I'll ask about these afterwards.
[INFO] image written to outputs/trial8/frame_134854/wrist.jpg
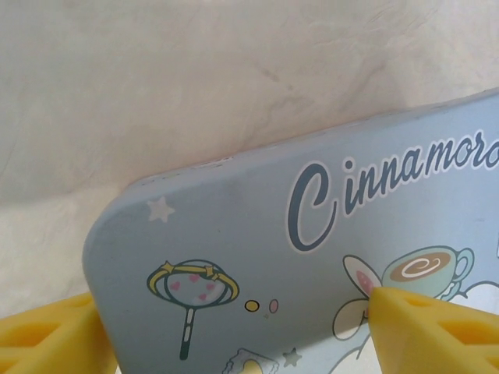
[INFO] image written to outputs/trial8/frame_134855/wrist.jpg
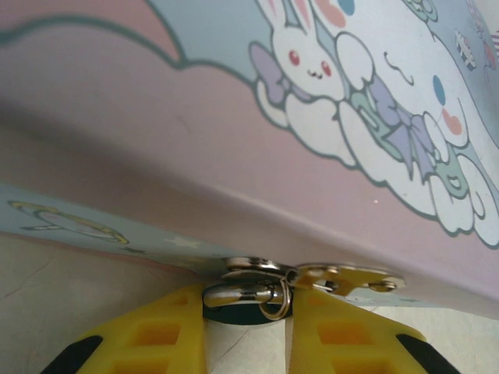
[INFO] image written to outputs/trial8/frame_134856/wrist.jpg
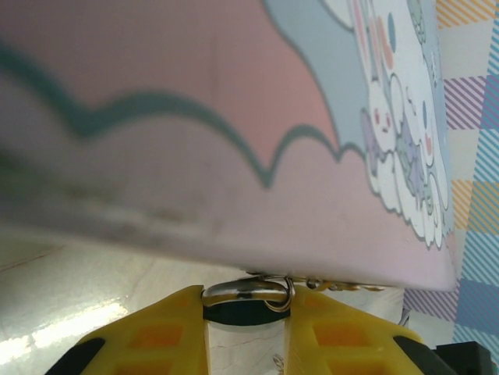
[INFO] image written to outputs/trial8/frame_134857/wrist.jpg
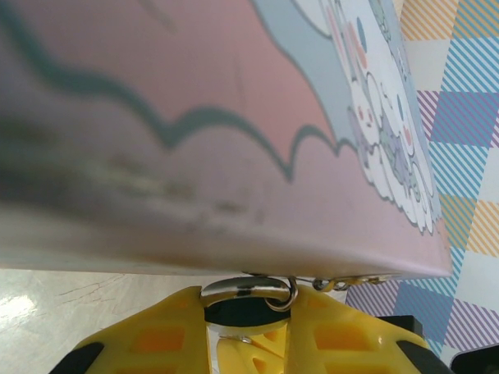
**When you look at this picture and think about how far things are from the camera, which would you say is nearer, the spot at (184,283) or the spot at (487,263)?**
It looks like the spot at (184,283) is nearer.

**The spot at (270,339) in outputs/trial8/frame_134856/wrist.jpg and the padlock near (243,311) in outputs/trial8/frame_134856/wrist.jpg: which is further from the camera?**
That's the spot at (270,339) in outputs/trial8/frame_134856/wrist.jpg.

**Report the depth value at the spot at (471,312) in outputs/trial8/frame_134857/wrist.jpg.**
The camera is 21.6 in from the spot at (471,312) in outputs/trial8/frame_134857/wrist.jpg.

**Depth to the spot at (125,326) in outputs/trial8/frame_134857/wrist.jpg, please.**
The spot at (125,326) in outputs/trial8/frame_134857/wrist.jpg sits about 2.7 in away.

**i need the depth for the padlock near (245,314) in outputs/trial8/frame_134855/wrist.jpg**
The padlock near (245,314) in outputs/trial8/frame_134855/wrist.jpg sits about 3.3 in away.

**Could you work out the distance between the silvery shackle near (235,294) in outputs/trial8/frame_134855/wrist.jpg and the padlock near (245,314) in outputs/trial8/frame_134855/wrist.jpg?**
I'd say 0.5 in.

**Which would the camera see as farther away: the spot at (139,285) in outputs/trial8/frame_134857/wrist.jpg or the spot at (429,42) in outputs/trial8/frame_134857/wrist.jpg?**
The farther one is the spot at (429,42) in outputs/trial8/frame_134857/wrist.jpg.

